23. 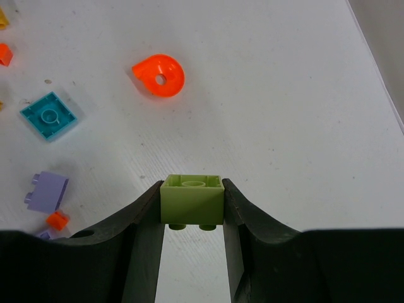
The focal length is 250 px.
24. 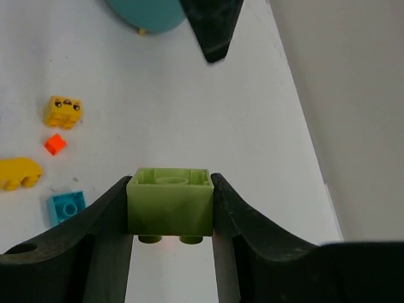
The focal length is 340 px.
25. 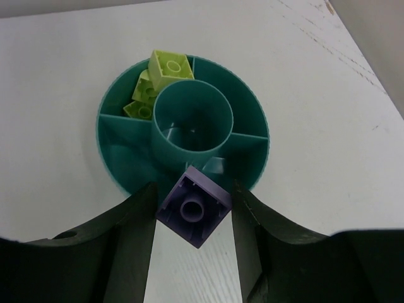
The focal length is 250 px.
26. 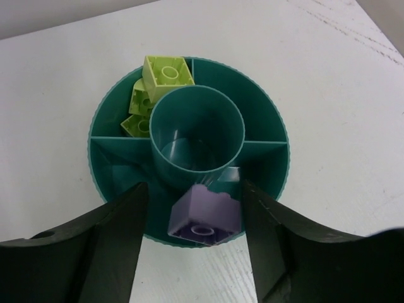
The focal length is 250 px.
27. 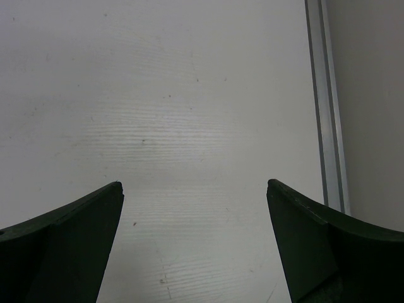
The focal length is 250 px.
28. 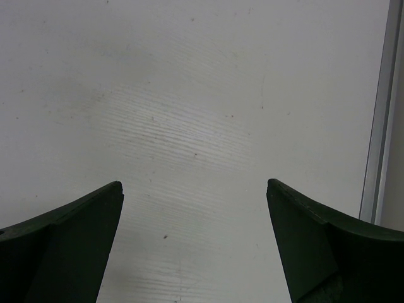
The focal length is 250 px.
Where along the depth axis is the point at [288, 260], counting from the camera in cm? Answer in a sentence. That's 11.1 cm.
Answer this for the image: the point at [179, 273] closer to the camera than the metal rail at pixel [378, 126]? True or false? True
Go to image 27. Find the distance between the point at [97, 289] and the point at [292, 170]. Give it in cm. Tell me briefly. approx 27.3 cm
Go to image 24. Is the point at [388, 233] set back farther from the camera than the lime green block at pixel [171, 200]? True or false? True
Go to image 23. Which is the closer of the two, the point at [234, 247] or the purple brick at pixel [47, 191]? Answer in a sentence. Pretty sure it's the point at [234, 247].
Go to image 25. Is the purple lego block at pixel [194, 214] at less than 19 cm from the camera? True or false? True
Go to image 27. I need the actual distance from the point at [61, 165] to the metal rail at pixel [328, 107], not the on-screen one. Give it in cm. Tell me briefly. Best guess: 36.2 cm.
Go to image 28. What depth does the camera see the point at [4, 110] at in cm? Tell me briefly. 20.6 cm or so.
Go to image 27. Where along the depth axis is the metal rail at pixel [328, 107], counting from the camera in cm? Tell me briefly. About 37.4 cm.
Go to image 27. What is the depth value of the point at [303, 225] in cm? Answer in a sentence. I'd say 9.3 cm.
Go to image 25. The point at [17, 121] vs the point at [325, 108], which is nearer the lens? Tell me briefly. Looks like the point at [17, 121].
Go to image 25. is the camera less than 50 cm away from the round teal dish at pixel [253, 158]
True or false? True
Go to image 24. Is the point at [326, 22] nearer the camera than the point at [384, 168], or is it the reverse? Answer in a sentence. I'd say the point at [384, 168].
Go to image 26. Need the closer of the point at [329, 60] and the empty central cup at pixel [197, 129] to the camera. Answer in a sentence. I'd say the empty central cup at pixel [197, 129].
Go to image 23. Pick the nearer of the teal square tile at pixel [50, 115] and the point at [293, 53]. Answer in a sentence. Pretty sure it's the teal square tile at pixel [50, 115].
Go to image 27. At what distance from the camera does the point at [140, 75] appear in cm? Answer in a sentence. The camera is 27.8 cm from the point at [140, 75].
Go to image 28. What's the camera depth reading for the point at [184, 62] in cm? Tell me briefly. About 26.3 cm.
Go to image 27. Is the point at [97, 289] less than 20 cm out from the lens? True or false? True
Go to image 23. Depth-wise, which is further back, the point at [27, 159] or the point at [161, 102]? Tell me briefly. The point at [161, 102], by depth.
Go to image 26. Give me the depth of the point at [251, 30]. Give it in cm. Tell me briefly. Approximately 35.2 cm.
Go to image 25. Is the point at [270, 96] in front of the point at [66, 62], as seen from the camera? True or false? False
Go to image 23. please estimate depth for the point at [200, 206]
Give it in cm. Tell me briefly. About 12.2 cm from the camera.
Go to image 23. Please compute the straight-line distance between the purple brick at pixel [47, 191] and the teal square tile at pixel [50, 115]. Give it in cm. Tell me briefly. Around 6.7 cm.
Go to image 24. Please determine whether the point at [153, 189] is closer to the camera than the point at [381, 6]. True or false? True
